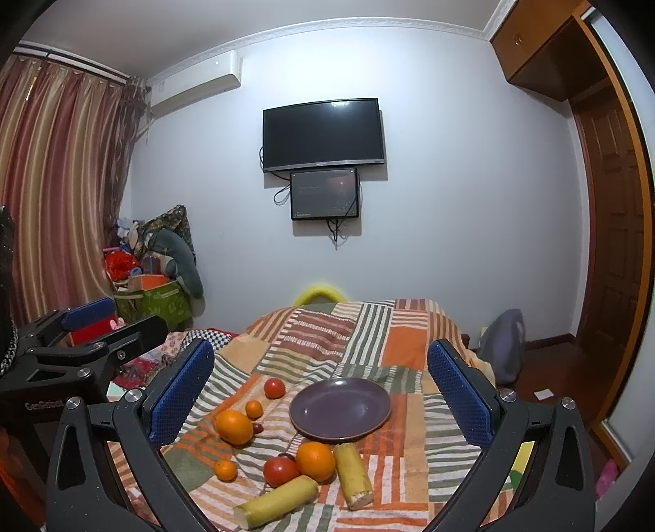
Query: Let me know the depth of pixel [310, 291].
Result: ~61.2 in
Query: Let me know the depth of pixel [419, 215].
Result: ~55.0 in
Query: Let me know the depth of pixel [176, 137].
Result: ~61.6 in
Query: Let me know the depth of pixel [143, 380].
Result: ~28.9 in
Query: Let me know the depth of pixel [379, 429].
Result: ~14.1 in
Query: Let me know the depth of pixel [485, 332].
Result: ~52.5 in
